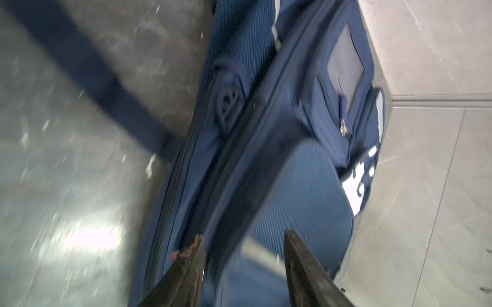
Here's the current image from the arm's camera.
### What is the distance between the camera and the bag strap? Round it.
12 cm.

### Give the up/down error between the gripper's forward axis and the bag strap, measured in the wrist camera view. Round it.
Up by 8 cm.

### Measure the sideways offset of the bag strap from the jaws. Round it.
Left by 11 cm.

